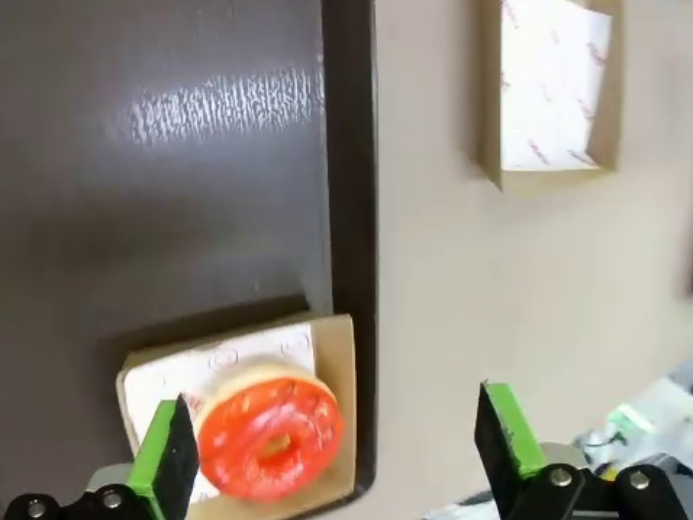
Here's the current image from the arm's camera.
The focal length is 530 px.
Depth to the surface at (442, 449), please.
~43 centimetres.

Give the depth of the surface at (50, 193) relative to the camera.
~23 centimetres.

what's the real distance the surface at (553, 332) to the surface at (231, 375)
~30 centimetres.

